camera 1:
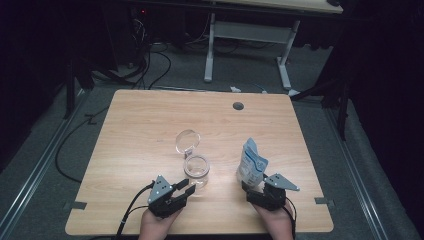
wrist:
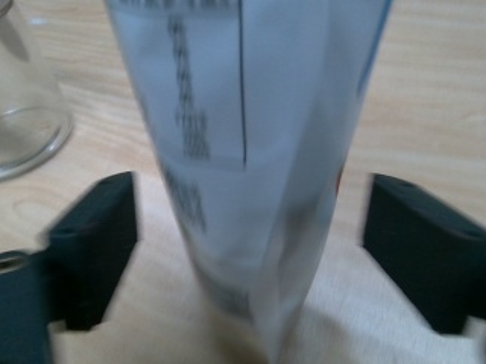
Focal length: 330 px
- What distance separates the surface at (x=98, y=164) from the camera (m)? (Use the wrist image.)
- 0.180 meters.
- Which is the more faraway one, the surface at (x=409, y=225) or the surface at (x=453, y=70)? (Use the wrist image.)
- The surface at (x=453, y=70).
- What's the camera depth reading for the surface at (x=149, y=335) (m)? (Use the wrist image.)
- 0.118 meters.
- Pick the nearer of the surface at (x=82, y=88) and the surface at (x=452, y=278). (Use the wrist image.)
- The surface at (x=452, y=278).
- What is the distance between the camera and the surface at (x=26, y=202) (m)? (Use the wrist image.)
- 0.163 meters.
